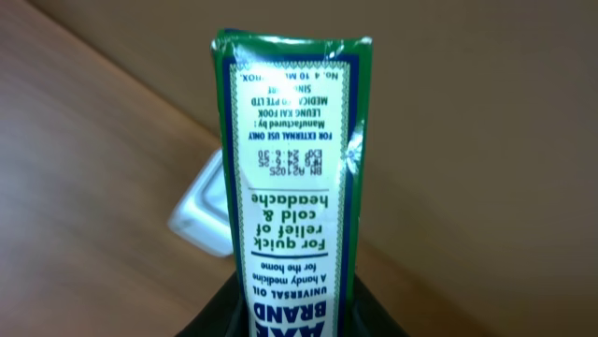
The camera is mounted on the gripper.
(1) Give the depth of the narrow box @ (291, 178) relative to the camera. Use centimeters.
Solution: 6.5
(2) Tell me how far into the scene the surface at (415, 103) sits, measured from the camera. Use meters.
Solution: 0.314
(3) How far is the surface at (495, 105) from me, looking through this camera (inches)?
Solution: 11.0
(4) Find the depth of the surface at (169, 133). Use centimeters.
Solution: 46.9
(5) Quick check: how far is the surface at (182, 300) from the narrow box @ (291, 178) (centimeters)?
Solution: 38.4
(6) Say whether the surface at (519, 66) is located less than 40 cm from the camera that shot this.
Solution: Yes
